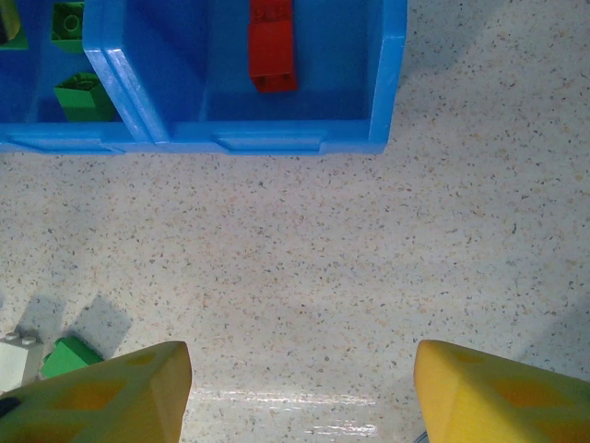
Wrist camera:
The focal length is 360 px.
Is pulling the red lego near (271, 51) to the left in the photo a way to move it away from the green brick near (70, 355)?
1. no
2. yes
1

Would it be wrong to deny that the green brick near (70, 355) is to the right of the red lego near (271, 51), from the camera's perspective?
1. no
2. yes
1

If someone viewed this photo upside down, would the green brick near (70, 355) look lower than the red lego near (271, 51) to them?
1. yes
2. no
2

